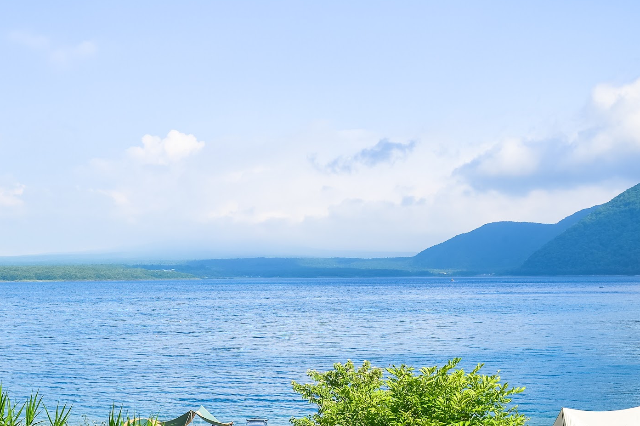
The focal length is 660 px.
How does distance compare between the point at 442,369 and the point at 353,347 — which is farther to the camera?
the point at 353,347

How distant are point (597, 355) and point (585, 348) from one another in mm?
5226

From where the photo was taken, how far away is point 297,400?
139ft

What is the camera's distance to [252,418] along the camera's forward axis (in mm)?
37469

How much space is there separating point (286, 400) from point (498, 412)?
35.6 m

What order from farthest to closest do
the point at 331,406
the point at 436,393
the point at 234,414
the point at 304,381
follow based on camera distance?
1. the point at 304,381
2. the point at 234,414
3. the point at 331,406
4. the point at 436,393

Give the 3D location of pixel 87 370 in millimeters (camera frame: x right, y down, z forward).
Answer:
(-19865, 13459, 54459)

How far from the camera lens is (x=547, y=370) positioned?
189 ft

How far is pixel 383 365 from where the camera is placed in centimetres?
5646

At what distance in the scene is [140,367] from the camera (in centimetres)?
5593

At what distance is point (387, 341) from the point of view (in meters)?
77.0

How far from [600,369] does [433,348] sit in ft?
58.2

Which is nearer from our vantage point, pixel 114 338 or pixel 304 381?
pixel 304 381

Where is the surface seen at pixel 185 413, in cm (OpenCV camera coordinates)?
(-605, 901, 2894)

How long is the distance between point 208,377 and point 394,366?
42268mm

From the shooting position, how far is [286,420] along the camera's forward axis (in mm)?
36207

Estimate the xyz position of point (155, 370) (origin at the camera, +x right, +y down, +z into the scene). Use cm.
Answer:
(-1403, 1338, 5448)

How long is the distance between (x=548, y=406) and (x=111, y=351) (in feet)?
141

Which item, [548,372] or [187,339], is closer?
[548,372]

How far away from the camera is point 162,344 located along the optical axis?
72.0 metres

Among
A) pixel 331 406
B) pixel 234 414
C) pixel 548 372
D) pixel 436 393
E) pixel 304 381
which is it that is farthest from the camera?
pixel 548 372

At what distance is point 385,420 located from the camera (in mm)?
8145

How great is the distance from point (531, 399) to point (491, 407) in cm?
3984
